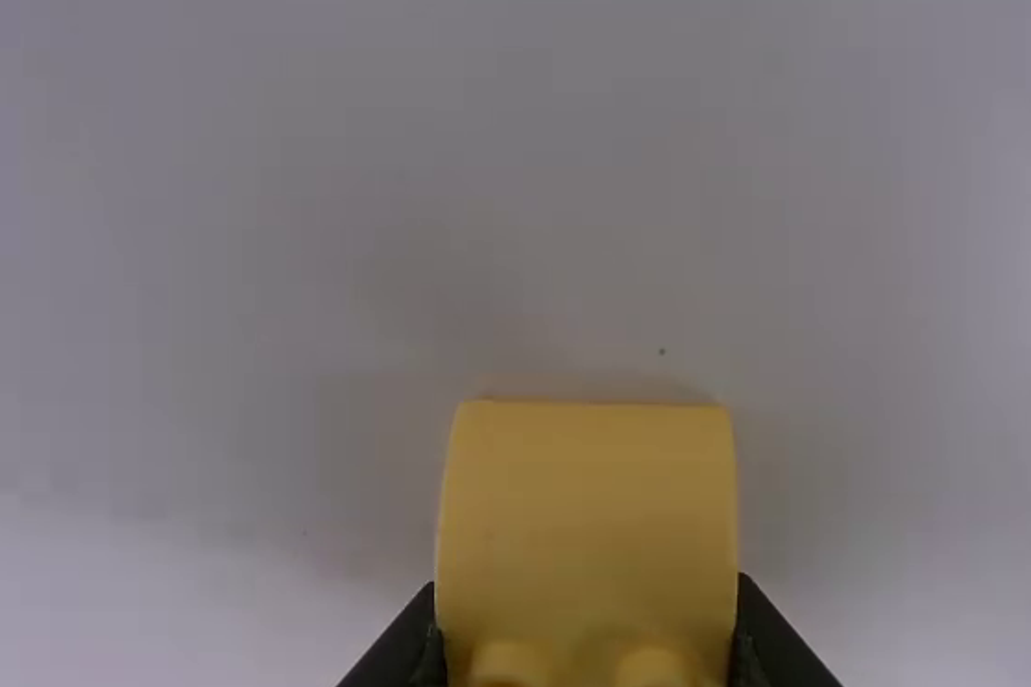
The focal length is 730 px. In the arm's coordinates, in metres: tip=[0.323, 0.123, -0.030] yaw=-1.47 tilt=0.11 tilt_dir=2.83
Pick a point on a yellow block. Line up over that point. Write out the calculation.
Yellow block: pixel (590, 510)
Going straight down, the gripper lands at: (589, 617)
Offset right in the image ~ 0.000 m
Offset up in the image ~ 0.024 m
Image right, in the arm's axes = (cos(yaw), sin(yaw)) = (cos(-1.47), sin(-1.47)) = (0.101, -0.995)
Image up, in the arm's axes = (-sin(yaw), cos(yaw)) = (0.995, 0.101)
Move = offset right * image right + offset up * image up = 0.000 * (0.101, -0.995) + 0.024 * (0.995, 0.101) = (0.024, 0.002) m
New position = tip + move = (0.323, 0.123) + (0.024, 0.002) = (0.347, 0.125) m
Length of the move = sqrt(0.024**2 + 0.002**2) = 0.024 m
Lined up to begin with (within 0.02 m)? 0.024 >= 0.02, so no
